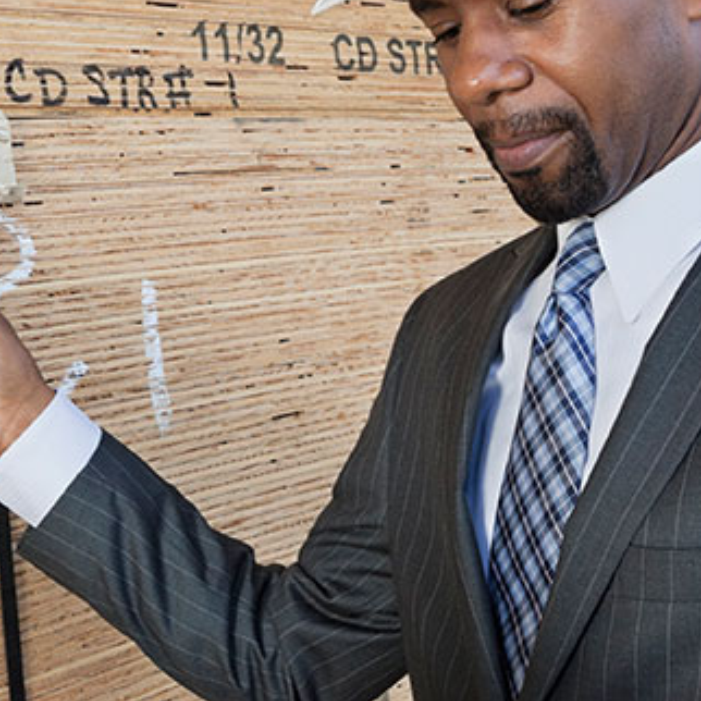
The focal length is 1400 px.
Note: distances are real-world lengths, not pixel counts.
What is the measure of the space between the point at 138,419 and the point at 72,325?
0.12 m

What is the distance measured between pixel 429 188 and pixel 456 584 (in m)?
0.60

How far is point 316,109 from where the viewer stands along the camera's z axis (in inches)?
57.8

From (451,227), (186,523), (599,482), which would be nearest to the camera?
(599,482)

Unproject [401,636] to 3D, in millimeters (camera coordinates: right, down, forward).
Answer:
(46, 262, 1297)

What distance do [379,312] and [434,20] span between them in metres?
0.48

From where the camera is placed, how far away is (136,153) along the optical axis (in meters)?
1.28

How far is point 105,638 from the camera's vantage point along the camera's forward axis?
127 centimetres

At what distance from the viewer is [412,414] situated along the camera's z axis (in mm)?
1294

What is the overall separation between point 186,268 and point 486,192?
506 mm

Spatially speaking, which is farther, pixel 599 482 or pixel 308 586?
pixel 308 586

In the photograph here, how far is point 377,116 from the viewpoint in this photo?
1.55m

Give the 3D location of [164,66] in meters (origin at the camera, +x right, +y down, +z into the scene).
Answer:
(-0.18, -0.27, 1.30)

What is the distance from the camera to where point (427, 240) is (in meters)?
1.60

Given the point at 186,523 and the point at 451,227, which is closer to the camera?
the point at 186,523

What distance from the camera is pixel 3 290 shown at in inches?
46.2

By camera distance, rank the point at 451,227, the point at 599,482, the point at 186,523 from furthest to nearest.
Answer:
the point at 451,227, the point at 186,523, the point at 599,482

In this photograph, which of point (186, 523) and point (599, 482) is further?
point (186, 523)

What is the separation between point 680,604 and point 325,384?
561mm

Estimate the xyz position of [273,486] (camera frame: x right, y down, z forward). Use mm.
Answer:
(-79, 138, 1420)

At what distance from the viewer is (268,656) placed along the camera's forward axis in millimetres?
1270

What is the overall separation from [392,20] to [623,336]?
23.7 inches

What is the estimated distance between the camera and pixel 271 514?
1423mm
